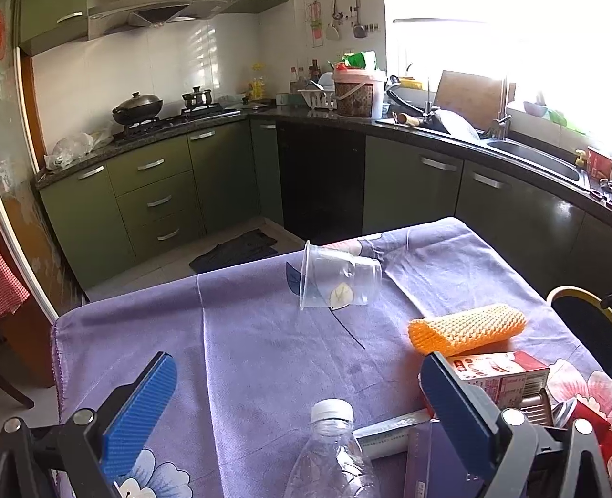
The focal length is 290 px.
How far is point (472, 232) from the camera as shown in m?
0.431

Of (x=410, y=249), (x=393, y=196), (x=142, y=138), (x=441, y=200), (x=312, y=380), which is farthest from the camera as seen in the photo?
(x=142, y=138)

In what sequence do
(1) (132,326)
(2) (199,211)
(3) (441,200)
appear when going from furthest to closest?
(2) (199,211) > (3) (441,200) > (1) (132,326)

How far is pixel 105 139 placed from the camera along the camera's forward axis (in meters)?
1.404

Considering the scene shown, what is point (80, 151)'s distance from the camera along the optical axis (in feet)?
4.082

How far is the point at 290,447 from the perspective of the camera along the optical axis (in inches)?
7.64

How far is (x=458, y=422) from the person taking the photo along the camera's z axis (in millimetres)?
70

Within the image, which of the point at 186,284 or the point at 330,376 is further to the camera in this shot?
the point at 186,284

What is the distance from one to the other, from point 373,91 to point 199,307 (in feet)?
3.562

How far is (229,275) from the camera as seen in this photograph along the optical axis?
13.76 inches

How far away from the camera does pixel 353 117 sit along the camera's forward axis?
112.3cm

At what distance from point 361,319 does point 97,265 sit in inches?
64.08

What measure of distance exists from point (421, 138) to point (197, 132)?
1.176 metres

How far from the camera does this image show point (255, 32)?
6.013 feet

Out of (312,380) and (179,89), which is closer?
(312,380)

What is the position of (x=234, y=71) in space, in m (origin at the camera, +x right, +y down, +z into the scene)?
(-0.525, -1.359, 1.889)

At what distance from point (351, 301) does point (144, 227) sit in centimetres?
149.6

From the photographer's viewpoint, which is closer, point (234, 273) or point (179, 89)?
point (234, 273)

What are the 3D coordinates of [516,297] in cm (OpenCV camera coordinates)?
(29.1, 6.0, 32.4)

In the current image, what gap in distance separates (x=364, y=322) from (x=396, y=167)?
812mm

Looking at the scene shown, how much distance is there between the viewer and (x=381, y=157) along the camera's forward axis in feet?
3.343

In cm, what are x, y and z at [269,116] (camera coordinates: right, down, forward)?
(-19.0, -70.8, 144.9)

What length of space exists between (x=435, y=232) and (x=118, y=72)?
2049mm
